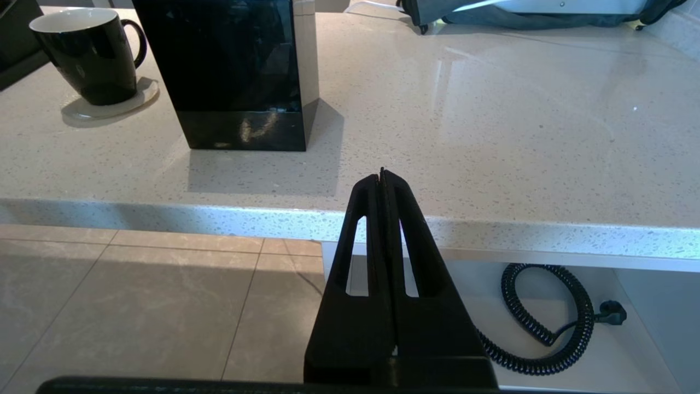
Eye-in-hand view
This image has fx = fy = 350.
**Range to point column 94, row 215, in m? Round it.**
0.33 meters

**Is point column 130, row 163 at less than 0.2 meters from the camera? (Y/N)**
N

